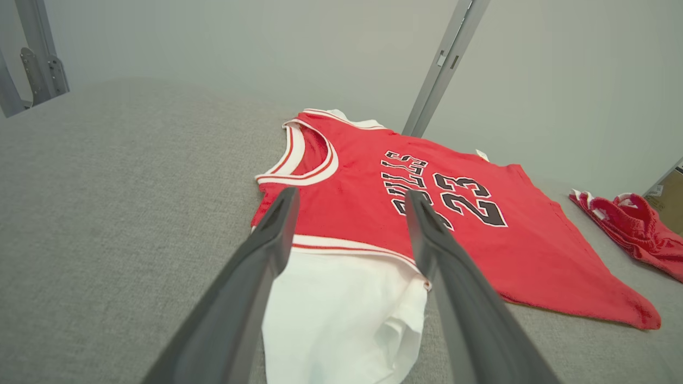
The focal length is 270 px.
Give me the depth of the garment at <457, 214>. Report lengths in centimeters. 30.4
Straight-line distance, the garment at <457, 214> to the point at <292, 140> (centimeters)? 21.8
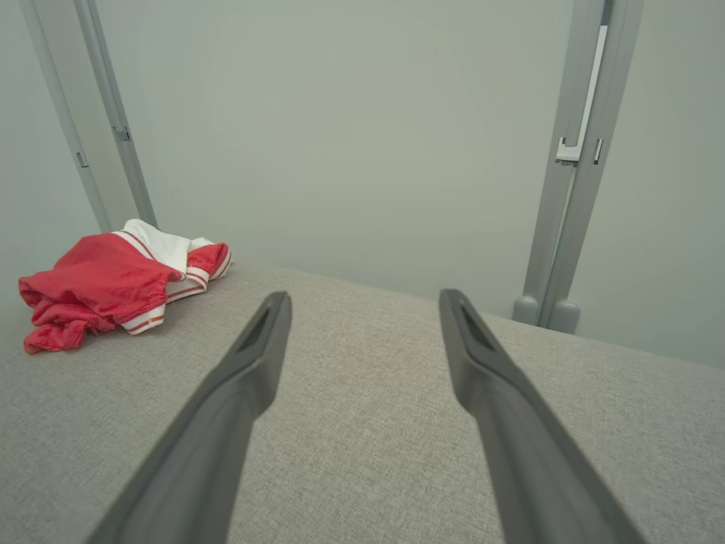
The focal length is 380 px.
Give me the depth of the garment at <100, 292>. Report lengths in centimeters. 33.5
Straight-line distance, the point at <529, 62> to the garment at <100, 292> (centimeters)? 57.3
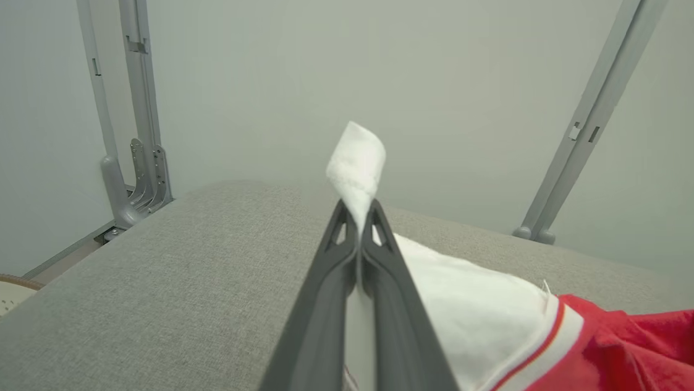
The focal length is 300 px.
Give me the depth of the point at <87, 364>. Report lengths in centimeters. 19.7
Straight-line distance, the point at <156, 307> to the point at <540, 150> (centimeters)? 69.5
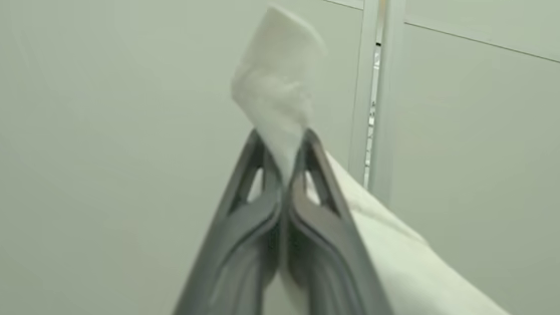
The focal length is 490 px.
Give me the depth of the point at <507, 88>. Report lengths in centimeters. 90.3
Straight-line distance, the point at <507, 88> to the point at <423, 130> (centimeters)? 20.3
